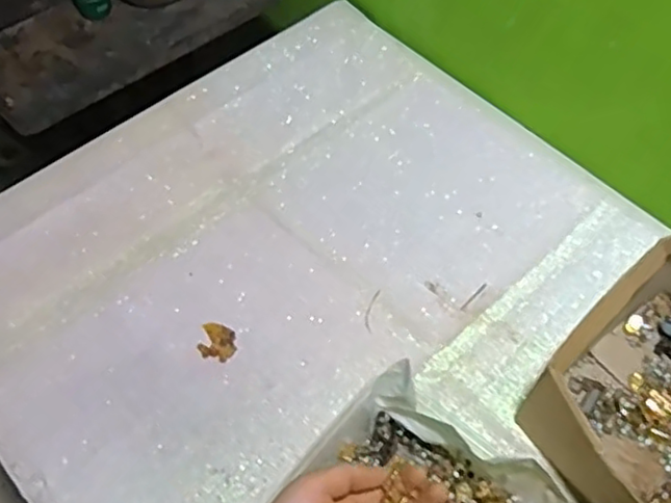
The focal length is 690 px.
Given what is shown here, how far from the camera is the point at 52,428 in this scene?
0.583 m

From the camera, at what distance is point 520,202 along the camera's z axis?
70.6cm

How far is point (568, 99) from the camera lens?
0.700 m

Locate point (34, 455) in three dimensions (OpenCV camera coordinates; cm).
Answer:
(-24.6, 16.6, 57.0)

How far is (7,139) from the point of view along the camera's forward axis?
1489mm

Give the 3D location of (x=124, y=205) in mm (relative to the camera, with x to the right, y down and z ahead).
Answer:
(-216, -48, 698)

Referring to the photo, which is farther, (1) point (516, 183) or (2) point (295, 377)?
(1) point (516, 183)

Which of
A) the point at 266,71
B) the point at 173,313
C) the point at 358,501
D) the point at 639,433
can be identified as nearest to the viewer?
the point at 358,501

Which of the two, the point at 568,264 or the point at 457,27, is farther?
the point at 457,27

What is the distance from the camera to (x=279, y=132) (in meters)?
0.749

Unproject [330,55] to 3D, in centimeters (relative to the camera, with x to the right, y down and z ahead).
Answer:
(-0.6, -23.2, 80.0)

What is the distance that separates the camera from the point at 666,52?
0.582 metres

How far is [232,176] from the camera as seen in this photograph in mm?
725

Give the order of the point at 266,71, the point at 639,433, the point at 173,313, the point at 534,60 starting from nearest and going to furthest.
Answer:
the point at 639,433, the point at 173,313, the point at 534,60, the point at 266,71

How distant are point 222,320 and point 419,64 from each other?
1.273 ft

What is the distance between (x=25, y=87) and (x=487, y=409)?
62.8 centimetres

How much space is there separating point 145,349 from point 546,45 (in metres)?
0.484

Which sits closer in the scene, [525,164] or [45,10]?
[525,164]

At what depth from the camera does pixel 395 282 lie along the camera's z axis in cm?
65.8

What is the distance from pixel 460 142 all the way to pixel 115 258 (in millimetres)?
380

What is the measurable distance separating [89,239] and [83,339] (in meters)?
0.106

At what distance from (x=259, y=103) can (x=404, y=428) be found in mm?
399

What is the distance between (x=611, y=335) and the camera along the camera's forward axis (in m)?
0.621
